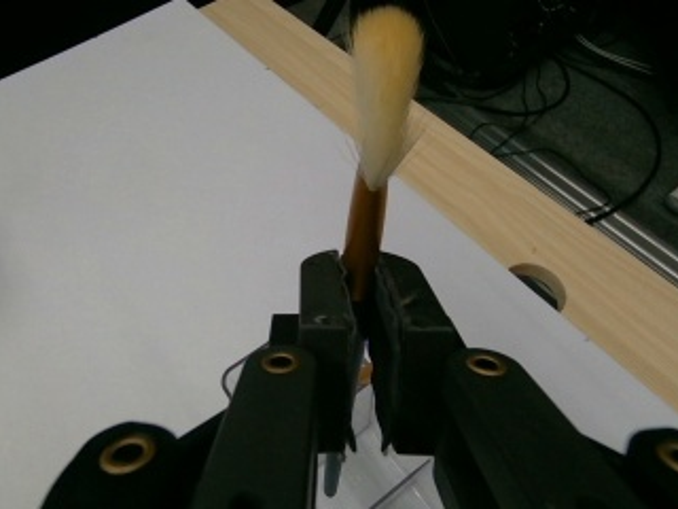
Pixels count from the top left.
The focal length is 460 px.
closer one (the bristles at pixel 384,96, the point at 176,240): the bristles at pixel 384,96
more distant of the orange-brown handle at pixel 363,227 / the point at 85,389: the point at 85,389
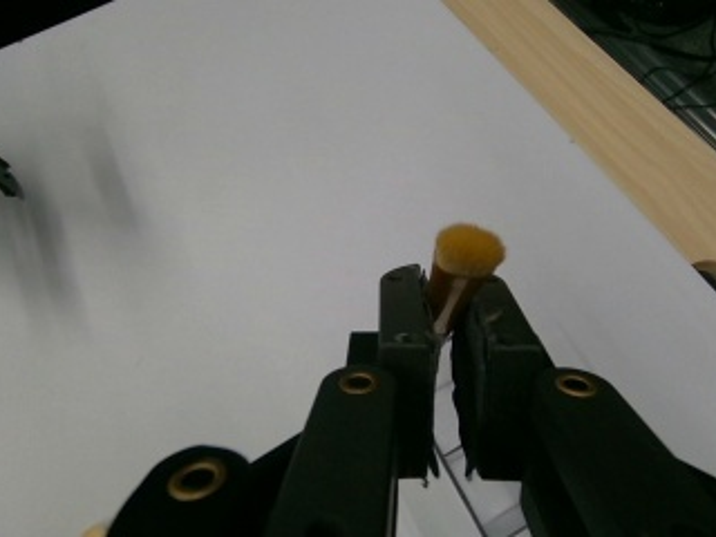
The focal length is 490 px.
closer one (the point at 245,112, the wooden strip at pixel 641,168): the wooden strip at pixel 641,168
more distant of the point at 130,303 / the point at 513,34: the point at 513,34
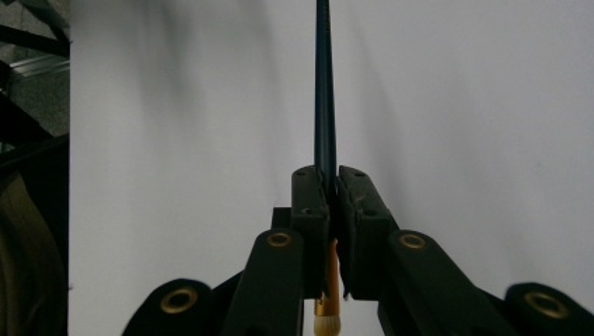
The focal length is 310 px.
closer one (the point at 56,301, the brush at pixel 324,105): the brush at pixel 324,105
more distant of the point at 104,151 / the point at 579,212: the point at 104,151
